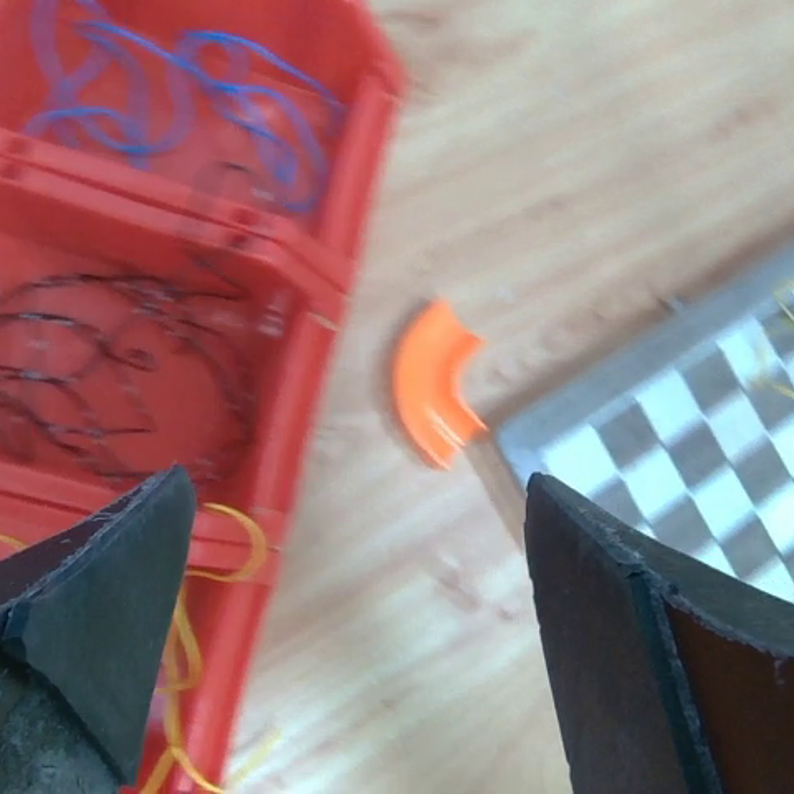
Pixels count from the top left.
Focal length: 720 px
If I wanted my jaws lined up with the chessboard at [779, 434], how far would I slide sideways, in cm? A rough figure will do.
right by 24 cm
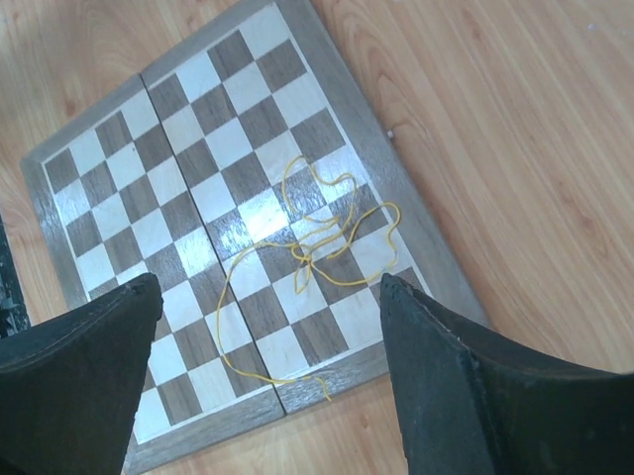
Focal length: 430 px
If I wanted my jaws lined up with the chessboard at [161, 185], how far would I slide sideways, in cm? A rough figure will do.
left by 9 cm
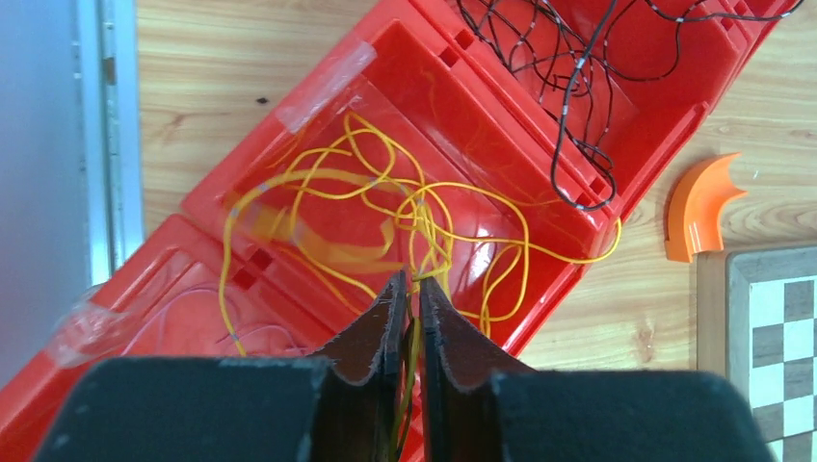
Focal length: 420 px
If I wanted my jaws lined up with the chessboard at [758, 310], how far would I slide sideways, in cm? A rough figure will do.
right by 25 cm
